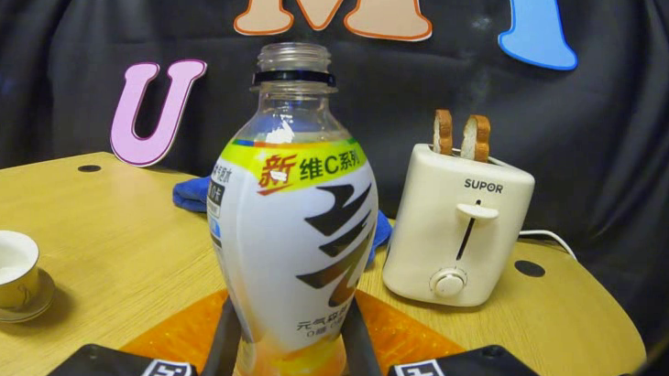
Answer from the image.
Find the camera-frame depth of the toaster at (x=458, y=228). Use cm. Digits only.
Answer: 26
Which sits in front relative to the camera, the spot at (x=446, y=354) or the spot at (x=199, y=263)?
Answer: spot at (x=446, y=354)
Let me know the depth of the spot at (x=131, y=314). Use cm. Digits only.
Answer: 19
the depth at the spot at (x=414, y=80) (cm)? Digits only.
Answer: 47
